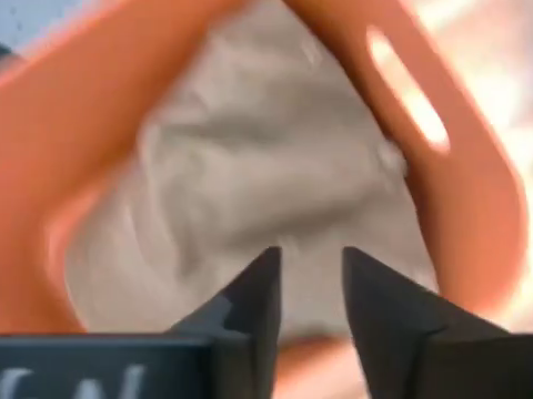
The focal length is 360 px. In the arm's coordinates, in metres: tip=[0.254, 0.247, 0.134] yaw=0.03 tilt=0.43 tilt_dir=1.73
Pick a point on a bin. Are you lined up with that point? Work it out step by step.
Bin: at (22, 166)
Spot straight below the gripper: (308, 246)
Error right in the image ~ -0.164 m
Error up in the image ~ 0.048 m
Image right, in the arm's axes = (cos(yaw), sin(yaw)) = (cos(0.03), sin(0.03)) = (1.000, 0.030)
Image up, in the arm's axes = (-sin(yaw), cos(yaw)) = (-0.030, 1.000)
Move = error right * image right + error up * image up = -0.164 * (1.000, 0.030) + 0.048 * (-0.030, 1.000) = (-0.165, 0.043) m
Goal = tip + move = (0.254, 0.247) + (-0.165, 0.043) = (0.089, 0.290) m
Distance to move = sqrt((-0.165)**2 + 0.043**2) = 0.171 m
Lined up (within 0.02 m)? 0.171 >= 0.02, so no
